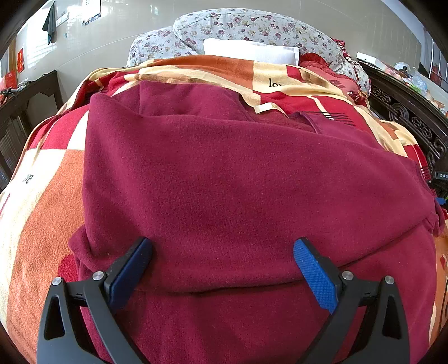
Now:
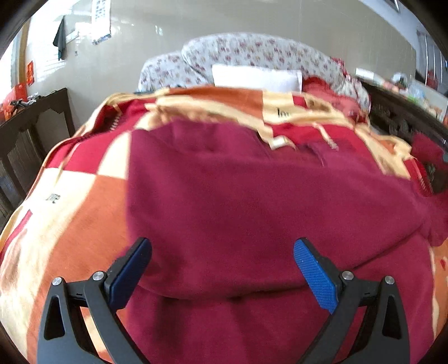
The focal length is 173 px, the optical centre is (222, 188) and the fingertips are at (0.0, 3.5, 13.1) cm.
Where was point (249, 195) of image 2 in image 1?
[226, 168]
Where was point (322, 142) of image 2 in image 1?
[318, 114]
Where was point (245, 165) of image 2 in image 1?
[218, 128]
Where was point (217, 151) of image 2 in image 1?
[187, 114]
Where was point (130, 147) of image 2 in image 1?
[89, 115]
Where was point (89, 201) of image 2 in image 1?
[57, 178]
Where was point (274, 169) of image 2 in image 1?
[255, 134]
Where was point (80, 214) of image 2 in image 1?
[48, 193]
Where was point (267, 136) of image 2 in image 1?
[254, 102]
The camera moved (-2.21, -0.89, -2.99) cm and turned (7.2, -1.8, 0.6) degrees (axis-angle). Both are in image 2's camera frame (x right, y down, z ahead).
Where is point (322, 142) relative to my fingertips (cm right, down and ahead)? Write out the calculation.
Same point in image 1: (318, 114)
Lens distortion: too large to triangulate
Depth by eye ≈ 27.7 cm
Right of the camera ≈ 18.8 cm
Down from the camera ≈ -8.6 cm
Offset = (right, down, depth) − fingertips = (18.8, -8.6, 27.7) − (0.0, 3.5, 13.1) = (18.8, -12.1, 14.6) cm
Between the fingers? no
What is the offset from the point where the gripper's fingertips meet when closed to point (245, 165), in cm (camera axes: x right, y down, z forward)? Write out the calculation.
Same point in image 1: (218, 128)
Lens distortion: small
Without the rotation = (218, 128) rotated by (-7.2, 1.8, -0.6) degrees = (223, 151)
Shift in x = 223 − 245 = -22 px
Pixels from centre = 223 − 222 = 1 px
Depth = (focal length × move right − pixels from centre × move ahead) ÷ shift = (173 × (-2.21) − 1 × (-2.99)) ÷ (-22) = (-382.33 − (-2.99)) ÷ (-22) = -379.34 ÷ (-22) = 17.2 cm
Right of the camera = (x − centre x) × depth ÷ focal length = (245 − 222) × 17.2 ÷ 173 = 2.3 cm
Down from the camera = (y − centre y) × depth ÷ focal length = (165 − 188) × 17.2 ÷ 173 = -2.3 cm
Offset = (right, down, depth) − fingertips = (2.3, -2.3, 17.2) − (0.0, 3.5, 13.1) = (2.3, -5.8, 4.1) cm
Between the fingers? no
